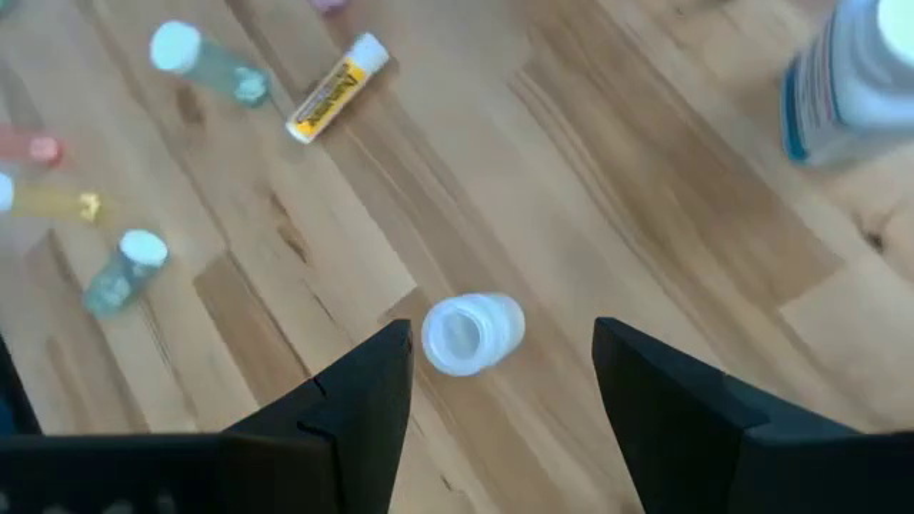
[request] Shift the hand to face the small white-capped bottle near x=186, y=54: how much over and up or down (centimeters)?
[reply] 15.9 centimetres to the left and 7.1 centimetres up
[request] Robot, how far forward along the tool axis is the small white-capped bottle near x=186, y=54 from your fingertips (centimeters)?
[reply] 16.8 centimetres
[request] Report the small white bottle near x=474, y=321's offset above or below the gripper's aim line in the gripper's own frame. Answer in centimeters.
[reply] 3.4 centimetres down
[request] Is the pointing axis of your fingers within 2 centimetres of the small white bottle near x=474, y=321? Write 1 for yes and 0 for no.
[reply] 0
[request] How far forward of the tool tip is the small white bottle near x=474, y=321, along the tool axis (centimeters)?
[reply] 7.0 centimetres
